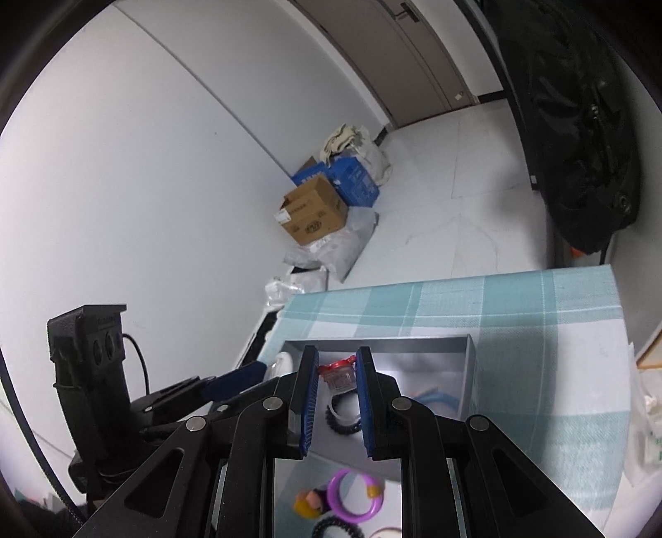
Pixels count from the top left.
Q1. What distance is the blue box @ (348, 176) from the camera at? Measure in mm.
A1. 1205 mm

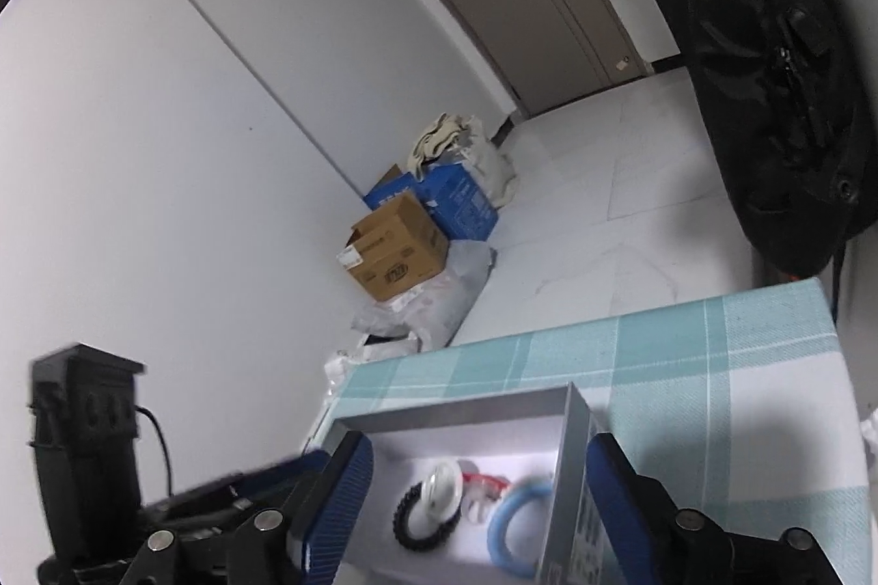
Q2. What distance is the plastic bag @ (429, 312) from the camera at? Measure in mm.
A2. 1089 mm

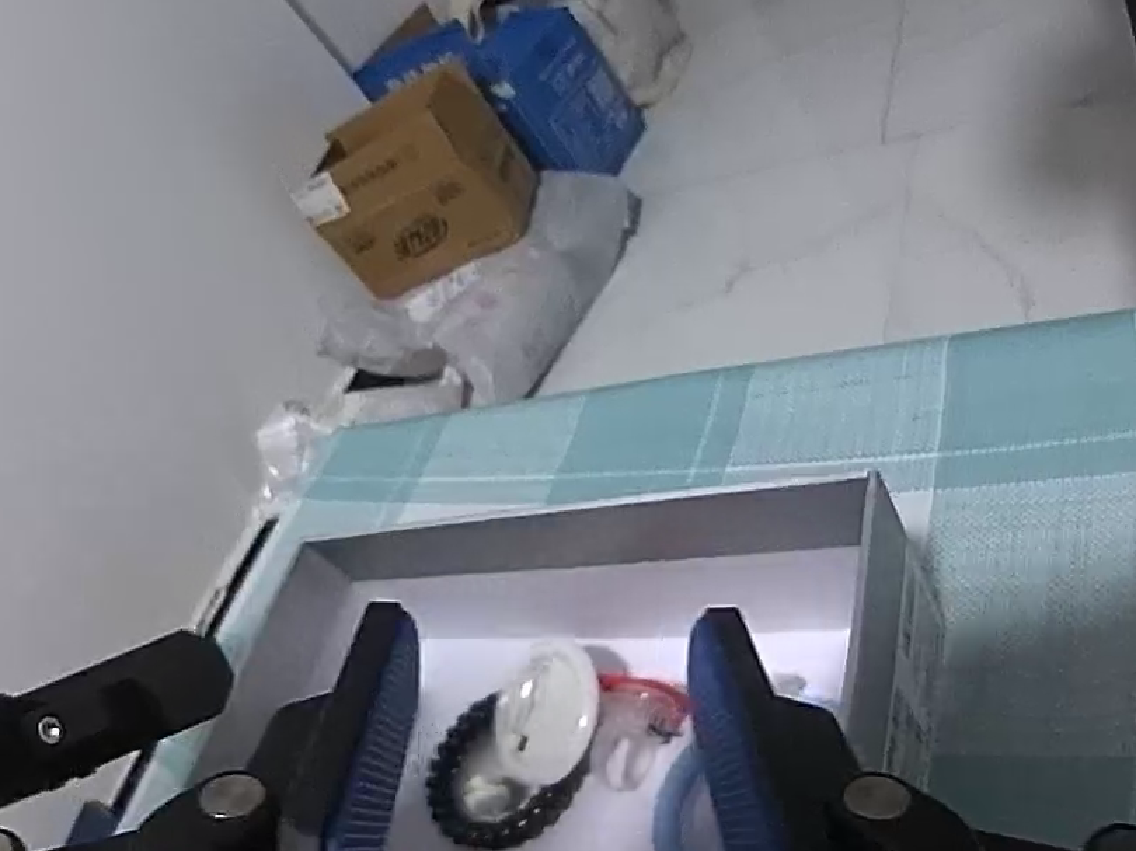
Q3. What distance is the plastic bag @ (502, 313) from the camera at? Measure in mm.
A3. 1087 mm

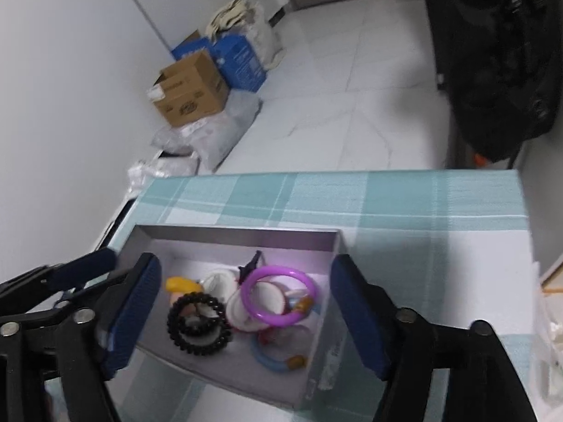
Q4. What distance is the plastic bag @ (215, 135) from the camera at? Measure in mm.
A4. 1054 mm

